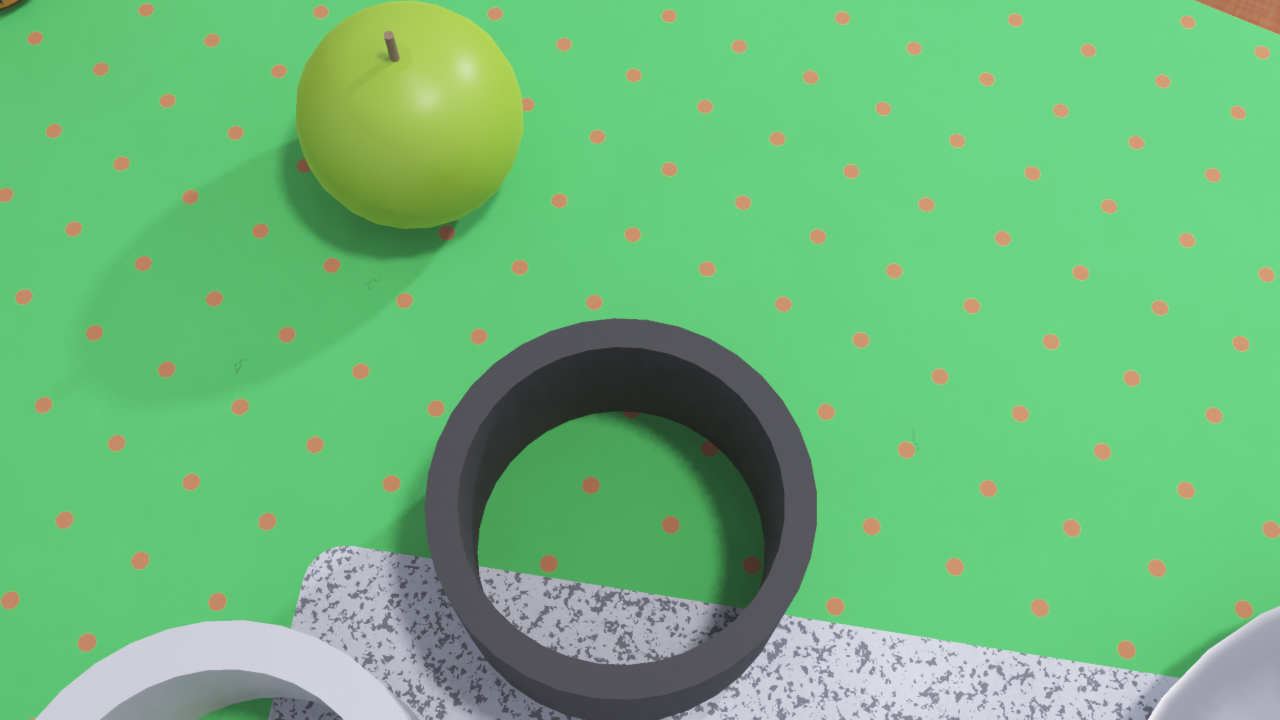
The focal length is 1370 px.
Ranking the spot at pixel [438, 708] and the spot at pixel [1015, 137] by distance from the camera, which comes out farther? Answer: spot at pixel [1015, 137]
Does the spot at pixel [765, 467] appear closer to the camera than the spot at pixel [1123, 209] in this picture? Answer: yes
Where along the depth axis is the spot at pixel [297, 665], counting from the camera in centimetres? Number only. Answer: 30.3
